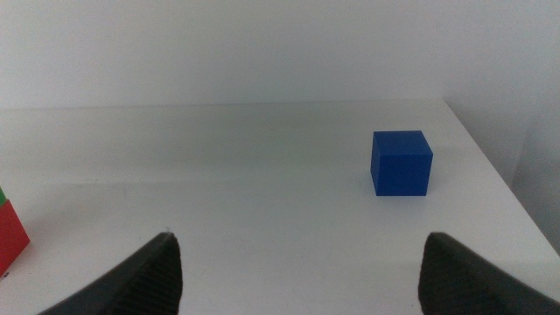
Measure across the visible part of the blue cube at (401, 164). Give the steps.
Actual span ≈ 6.8 cm
Edges: (401, 131), (401, 195)
Span in pixels = 195 − 131 = 64 px
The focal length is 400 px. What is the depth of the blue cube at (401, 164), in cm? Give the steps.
Distance from the camera = focal length × actual span / span in pixels = 400 × 6.8 / 64 = 42.5 cm
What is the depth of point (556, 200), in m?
0.557
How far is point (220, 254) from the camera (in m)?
0.359
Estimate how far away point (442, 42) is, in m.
0.582
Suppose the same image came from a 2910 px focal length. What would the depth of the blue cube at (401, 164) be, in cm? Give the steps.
Distance from the camera = focal length × actual span / span in pixels = 2910 × 6.8 / 64 = 309.2 cm
